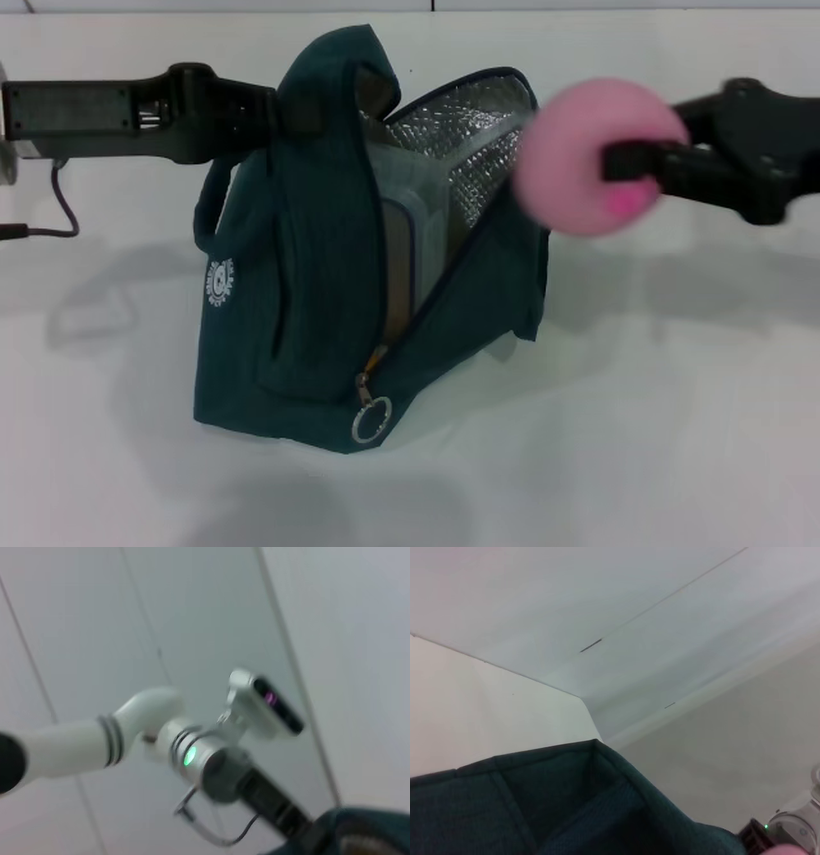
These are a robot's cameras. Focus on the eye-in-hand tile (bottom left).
The bag near (385,852) from pixel (73,588), distance? I need it in metres. Answer: About 1.25 metres.
What's the camera's distance to pixel (54,819)? I need it in metres. Answer: About 1.54 metres.
Which of these is closer to the viewer: pixel (190,604) or pixel (352,689)? Answer: Pixel (352,689).
how far away is pixel (34,717) from the camera in this shot
I need it in metres. Answer: About 1.48 metres.
